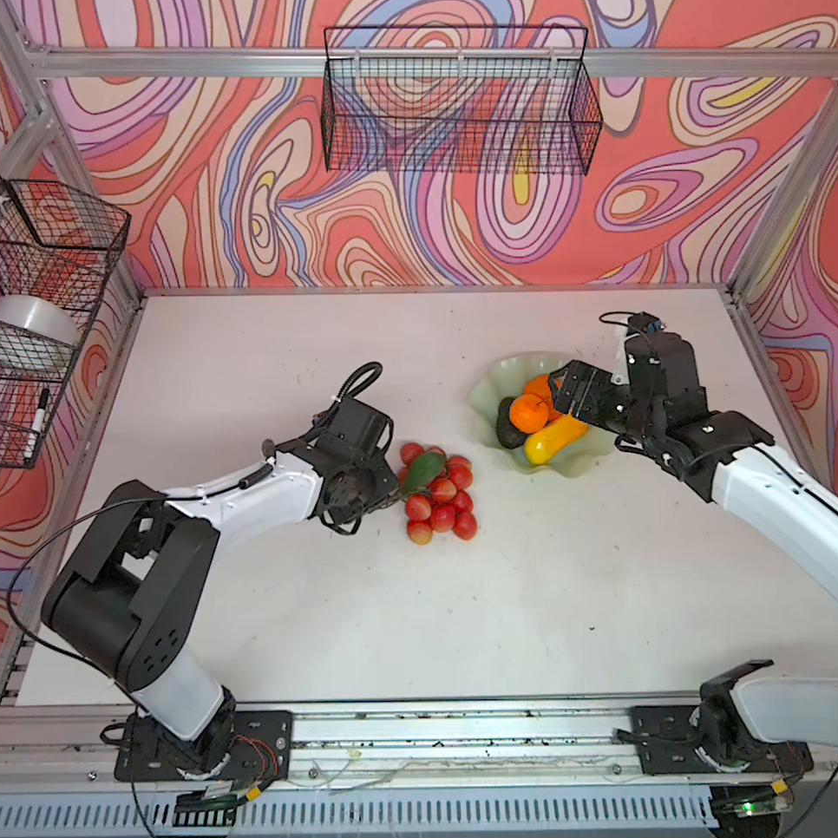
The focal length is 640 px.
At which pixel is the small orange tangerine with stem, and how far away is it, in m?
(528, 415), 0.962 m
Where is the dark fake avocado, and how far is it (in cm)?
(509, 436), 97.7 cm
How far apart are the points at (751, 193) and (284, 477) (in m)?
0.985
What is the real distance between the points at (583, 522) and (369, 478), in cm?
34.3
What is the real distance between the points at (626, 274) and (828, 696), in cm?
86.9
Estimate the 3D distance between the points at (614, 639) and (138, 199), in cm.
102.5
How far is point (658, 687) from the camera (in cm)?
79.2
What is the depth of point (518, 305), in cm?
127.6
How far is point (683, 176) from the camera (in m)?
1.107
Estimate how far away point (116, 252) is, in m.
0.916
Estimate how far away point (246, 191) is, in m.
1.118
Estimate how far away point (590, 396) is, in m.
0.753
